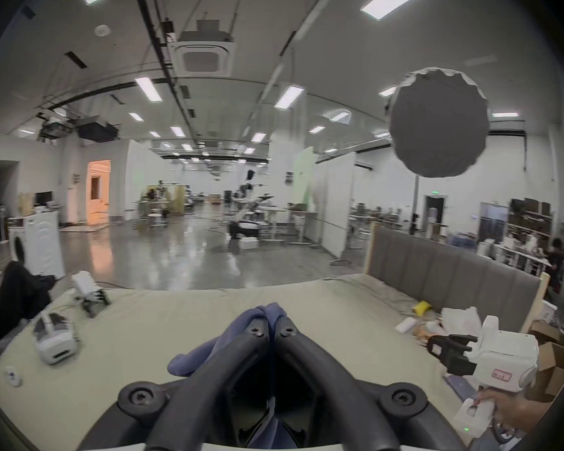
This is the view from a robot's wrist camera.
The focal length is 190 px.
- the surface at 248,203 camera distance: 4.1 metres
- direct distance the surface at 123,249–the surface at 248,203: 2.8 metres
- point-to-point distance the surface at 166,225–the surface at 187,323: 5.5 metres
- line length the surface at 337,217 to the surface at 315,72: 4.4 metres
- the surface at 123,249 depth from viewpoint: 2.7 metres
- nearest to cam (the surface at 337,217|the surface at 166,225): the surface at 337,217
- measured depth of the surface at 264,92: 4.8 metres
